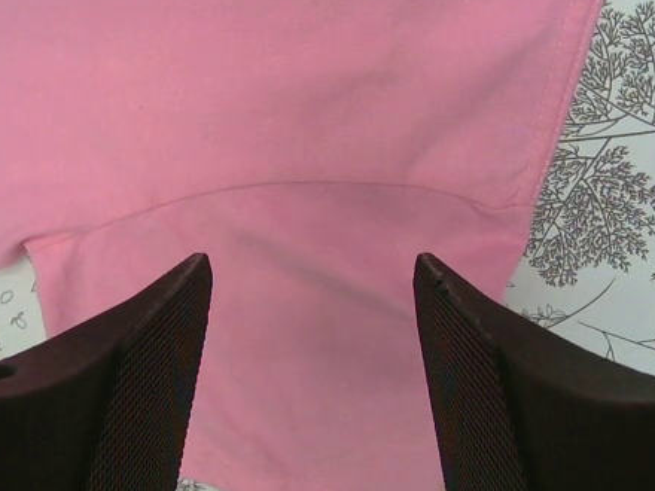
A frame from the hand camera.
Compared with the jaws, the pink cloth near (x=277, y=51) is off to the left.
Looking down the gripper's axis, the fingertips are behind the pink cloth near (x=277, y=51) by 102 millimeters.
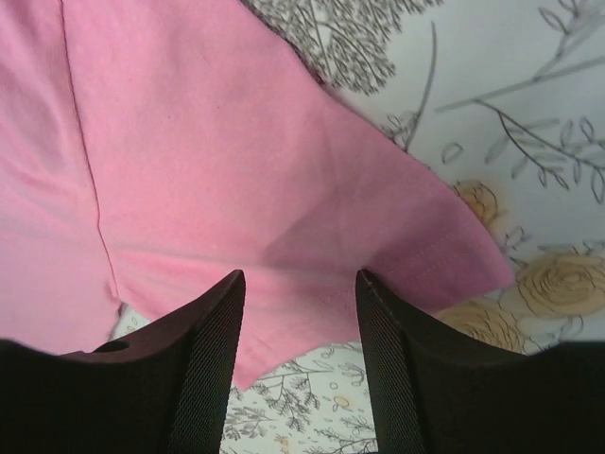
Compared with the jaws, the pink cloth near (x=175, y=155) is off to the left.
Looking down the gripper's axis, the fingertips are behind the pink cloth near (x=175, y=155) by 45 millimeters.
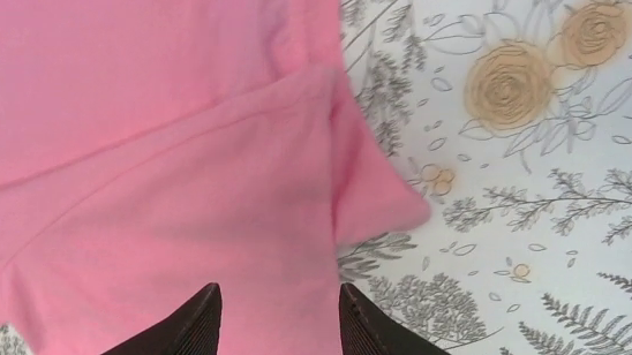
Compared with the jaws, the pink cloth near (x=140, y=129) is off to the left.
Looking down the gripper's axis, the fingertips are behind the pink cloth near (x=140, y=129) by 110 millimeters.
